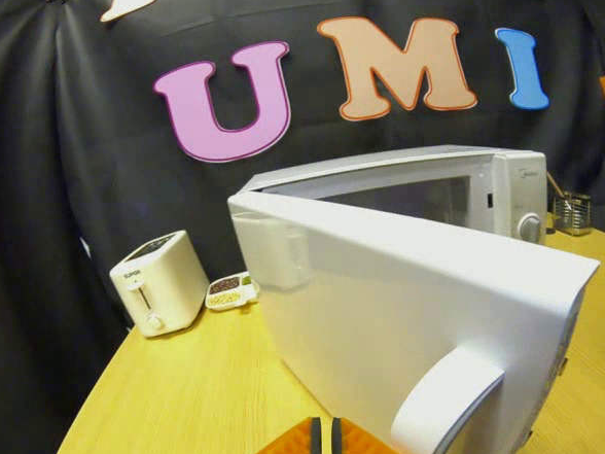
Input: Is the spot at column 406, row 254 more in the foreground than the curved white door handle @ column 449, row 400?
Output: No
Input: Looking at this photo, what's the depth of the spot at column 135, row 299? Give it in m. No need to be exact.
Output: ~0.50 m
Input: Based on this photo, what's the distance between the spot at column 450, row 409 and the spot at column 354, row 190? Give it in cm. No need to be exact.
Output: ~31 cm
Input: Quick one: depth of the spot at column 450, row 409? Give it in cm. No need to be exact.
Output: ~8 cm
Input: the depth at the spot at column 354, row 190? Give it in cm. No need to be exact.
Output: ~37 cm
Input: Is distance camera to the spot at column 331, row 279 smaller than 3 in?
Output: No
